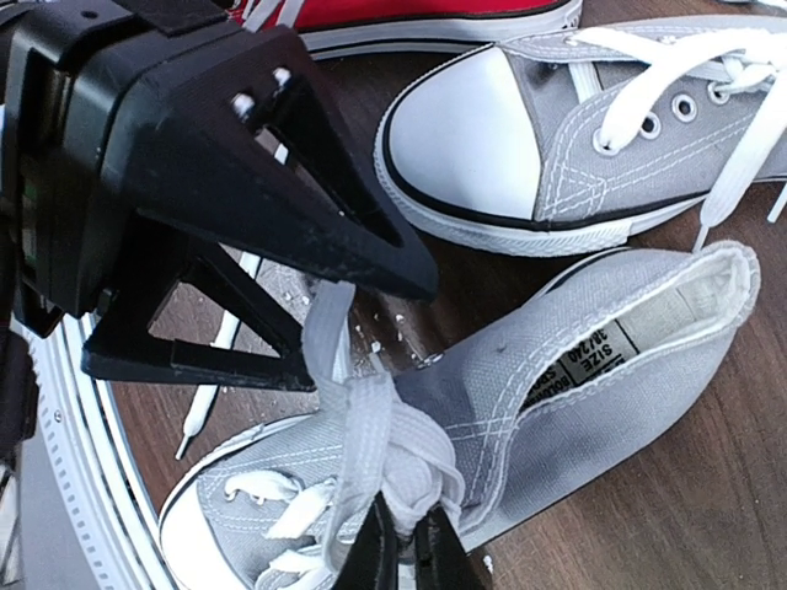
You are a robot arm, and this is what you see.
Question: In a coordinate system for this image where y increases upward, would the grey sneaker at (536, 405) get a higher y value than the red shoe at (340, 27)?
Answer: No.

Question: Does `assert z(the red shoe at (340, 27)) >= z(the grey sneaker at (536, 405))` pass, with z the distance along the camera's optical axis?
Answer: Yes.

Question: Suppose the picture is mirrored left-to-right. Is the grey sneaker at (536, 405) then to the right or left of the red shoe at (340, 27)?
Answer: Left.

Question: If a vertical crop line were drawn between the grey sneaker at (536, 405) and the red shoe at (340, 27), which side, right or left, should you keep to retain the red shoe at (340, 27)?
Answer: Left.

